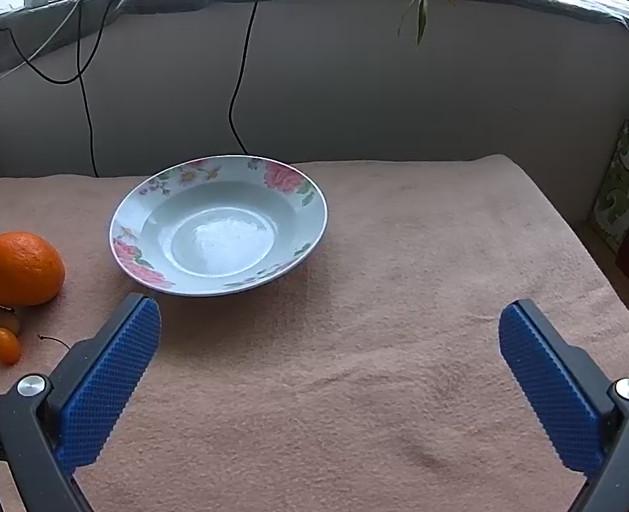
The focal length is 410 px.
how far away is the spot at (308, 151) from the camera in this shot 580 millimeters
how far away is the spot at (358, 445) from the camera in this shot 214 millimeters
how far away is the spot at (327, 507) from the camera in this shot 186 millimeters
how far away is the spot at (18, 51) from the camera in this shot 428 millimeters
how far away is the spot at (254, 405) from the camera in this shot 234 millimeters
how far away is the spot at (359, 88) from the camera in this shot 525 millimeters
